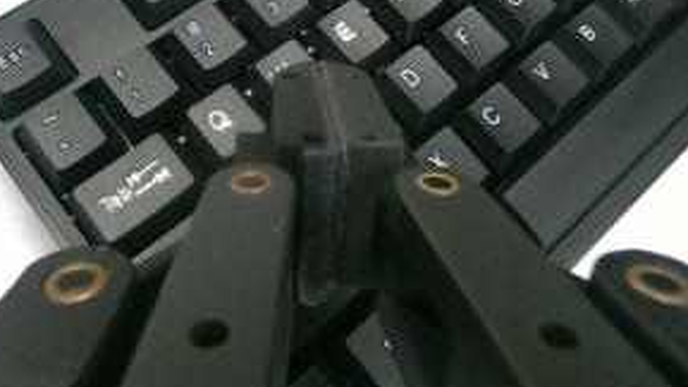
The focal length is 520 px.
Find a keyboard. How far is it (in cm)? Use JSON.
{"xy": [553, 3], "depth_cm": 13.2}
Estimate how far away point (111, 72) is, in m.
0.11
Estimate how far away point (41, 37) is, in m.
0.12
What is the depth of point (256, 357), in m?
0.05
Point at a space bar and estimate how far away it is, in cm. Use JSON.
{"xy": [569, 180], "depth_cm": 11.8}
